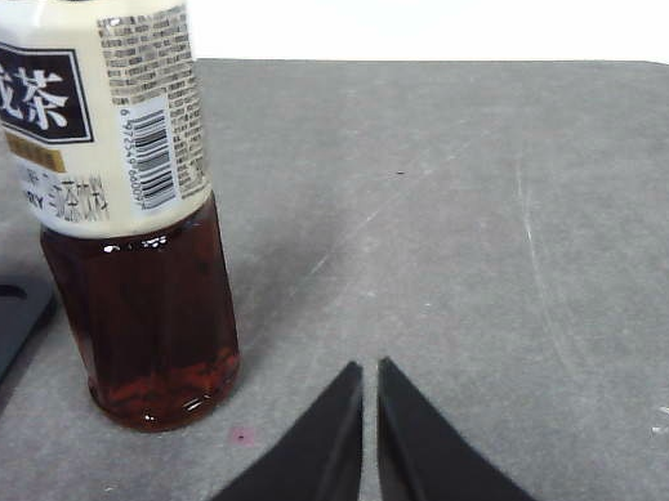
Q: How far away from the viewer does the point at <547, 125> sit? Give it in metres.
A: 0.524
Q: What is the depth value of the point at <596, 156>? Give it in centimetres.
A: 47.1
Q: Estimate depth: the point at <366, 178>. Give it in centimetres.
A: 44.0
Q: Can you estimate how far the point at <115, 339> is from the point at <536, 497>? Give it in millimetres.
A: 172
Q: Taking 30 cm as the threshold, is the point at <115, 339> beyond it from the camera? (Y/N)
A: N
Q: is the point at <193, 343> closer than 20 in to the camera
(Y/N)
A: Y
